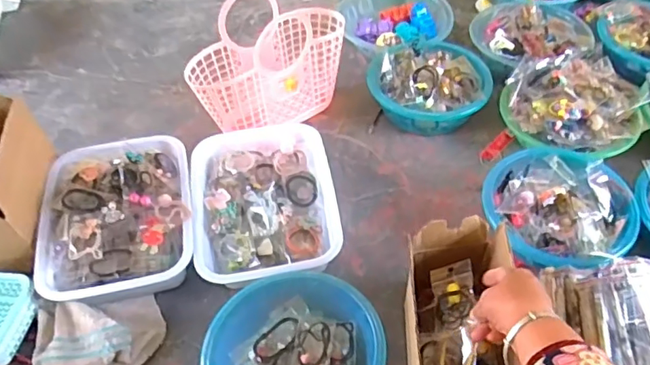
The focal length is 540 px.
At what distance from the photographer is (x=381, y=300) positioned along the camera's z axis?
2.605 ft

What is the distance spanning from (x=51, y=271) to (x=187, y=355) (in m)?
0.219

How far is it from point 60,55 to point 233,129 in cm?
50.7

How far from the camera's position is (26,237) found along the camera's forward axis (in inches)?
31.24

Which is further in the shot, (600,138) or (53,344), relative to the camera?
(600,138)

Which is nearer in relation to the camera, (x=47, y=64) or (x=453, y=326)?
(x=453, y=326)

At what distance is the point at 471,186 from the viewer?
92.7 cm

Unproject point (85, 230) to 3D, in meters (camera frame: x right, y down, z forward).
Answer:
(-0.333, 0.070, 0.789)

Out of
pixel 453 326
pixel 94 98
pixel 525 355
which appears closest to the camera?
pixel 525 355

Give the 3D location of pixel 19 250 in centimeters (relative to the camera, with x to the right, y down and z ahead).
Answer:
(-42.3, 9.7, 78.7)

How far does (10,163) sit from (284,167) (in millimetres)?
379

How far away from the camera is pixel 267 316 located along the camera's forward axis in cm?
73.6

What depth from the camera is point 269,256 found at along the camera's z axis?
0.804 m

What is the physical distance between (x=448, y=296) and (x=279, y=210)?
1.079 ft

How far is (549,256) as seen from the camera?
0.742 metres

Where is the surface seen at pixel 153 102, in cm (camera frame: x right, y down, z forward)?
(-33.2, -15.3, 111.1)

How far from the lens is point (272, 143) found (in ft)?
3.073

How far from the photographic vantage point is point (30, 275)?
77.5cm

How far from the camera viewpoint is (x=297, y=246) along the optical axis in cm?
80.3

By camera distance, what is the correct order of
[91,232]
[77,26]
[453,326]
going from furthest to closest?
[77,26] > [91,232] > [453,326]

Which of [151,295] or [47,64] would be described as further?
[47,64]

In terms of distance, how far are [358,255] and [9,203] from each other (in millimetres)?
488

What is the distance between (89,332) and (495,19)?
3.129ft
